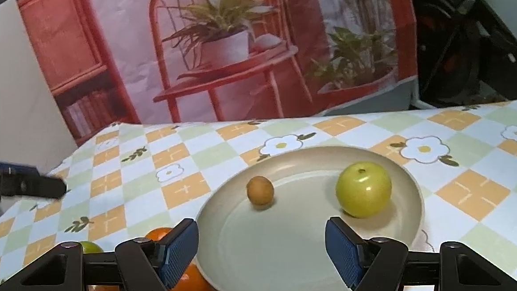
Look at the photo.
Looking at the picture, what's the actual width of the small brown fruit at (260, 192)? (in centimeters)

2.7 cm

How far off is the beige plate at (268, 259) from the small brown fruit at (260, 192)? (in centimeters)

7.4 cm

Can you see whether the beige plate or the small brown fruit at (260, 192) is farther from the camera?

the small brown fruit

